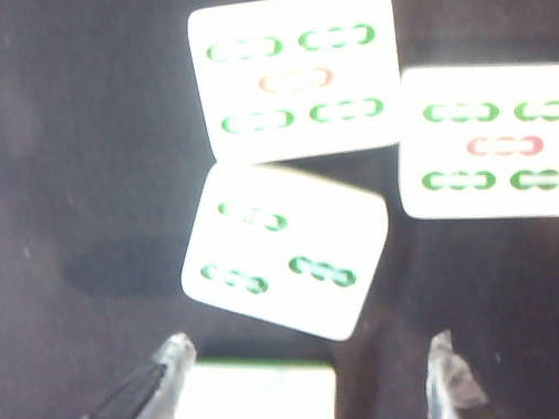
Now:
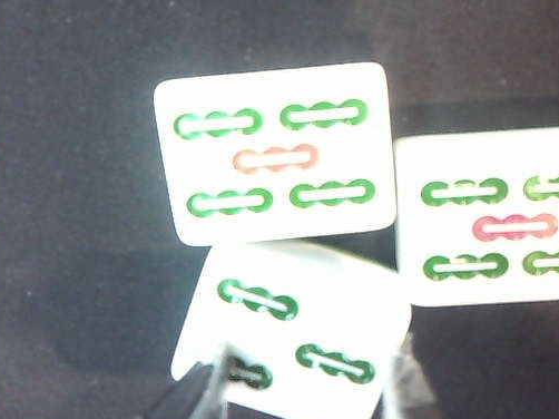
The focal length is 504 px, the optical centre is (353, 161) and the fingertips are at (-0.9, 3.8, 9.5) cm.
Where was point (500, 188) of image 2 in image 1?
[493, 111]
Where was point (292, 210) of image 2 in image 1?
[312, 125]
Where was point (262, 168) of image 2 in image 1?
[284, 88]
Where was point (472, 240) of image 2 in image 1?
[466, 157]
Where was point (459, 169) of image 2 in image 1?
[458, 93]
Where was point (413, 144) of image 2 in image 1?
[419, 70]
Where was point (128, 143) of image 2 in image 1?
[164, 64]
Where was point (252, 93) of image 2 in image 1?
[274, 19]
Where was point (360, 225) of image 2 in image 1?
[369, 141]
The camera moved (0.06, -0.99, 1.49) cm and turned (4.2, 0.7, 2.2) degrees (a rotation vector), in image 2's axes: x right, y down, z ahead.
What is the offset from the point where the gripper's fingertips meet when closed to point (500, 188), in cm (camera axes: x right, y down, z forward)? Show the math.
In image 1: (493, 111)
Lens distortion: small
Corrected for the turn = (493, 111) rotated by (-4.2, -0.7, -2.2) degrees = (484, 143)
Disparity in y = 143 - 188 = -45 px
Pixels from centre = 143 - 161 = -18 px
Depth = (focal length · move down - pixels from centre · move ahead) / disparity = (504 · (-0.99) - (-18) · 1.49) / (-45) = (-498.96 - (-26.82)) / (-45) = -472.14 / (-45) = 10.5 cm
Right of the camera = (x - centre x) · depth / focal length = (500 - 353) · 10.5 / 504 = 3.1 cm
Down from the camera = (y - centre y) · depth / focal length = (188 - 161) · 10.5 / 504 = 0.6 cm
Offset = (right, down, depth) - fingertips = (3.1, 0.6, 10.5) - (-0.9, 3.8, 9.5) = (4.0, -3.2, 1.0) cm
Would closing now pinch that exact spot? no
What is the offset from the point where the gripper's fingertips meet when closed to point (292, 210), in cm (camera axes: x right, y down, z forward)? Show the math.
In image 1: (312, 125)
Lens distortion: small
Corrected for the turn = (312, 125) rotated by (-4.2, -0.7, -2.2) degrees = (305, 164)
Disparity in y = 164 - 210 = -46 px
Pixels from centre = 164 - 161 = 3 px
Depth = (focal length · move down - pixels from centre · move ahead) / disparity = (504 · (-0.99) - 3 · 1.49) / (-46) = (-498.96 - 4.47) / (-46) = -503.43 / (-46) = 10.9 cm
Right of the camera = (x - centre x) · depth / focal length = (292 - 353) · 10.9 / 504 = -1.3 cm
Down from the camera = (y - centre y) · depth / focal length = (210 - 161) · 10.9 / 504 = 1.1 cm
Offset = (right, down, depth) - fingertips = (-1.3, 1.1, 10.9) - (-0.9, 3.8, 9.5) = (-0.4, -2.7, 1.4) cm
Would closing now pinch that exact spot? no
